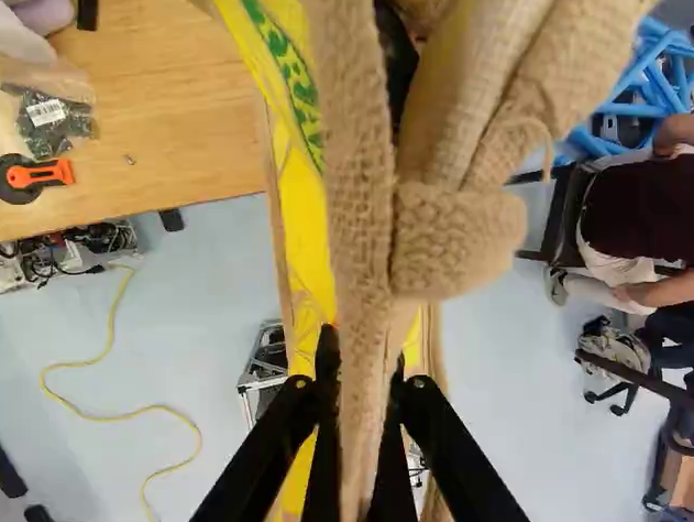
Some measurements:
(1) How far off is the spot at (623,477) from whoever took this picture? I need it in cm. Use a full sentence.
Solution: Seen from the camera, the spot at (623,477) lies at a depth of 188.8 centimetres.
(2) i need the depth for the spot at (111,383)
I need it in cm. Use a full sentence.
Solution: In camera coordinates, the spot at (111,383) has a depth of 118.7 centimetres.
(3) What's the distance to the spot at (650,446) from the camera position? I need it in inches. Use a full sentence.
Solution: In camera coordinates, the spot at (650,446) has a depth of 75.2 inches.
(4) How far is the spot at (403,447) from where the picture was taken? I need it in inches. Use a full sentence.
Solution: From where the picture was taken, the spot at (403,447) is about 3.7 inches away.
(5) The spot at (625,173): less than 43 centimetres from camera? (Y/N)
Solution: N
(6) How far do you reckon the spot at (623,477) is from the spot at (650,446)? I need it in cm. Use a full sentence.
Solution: The distance separating the spot at (623,477) and the spot at (650,446) is roughly 34.7 centimetres.
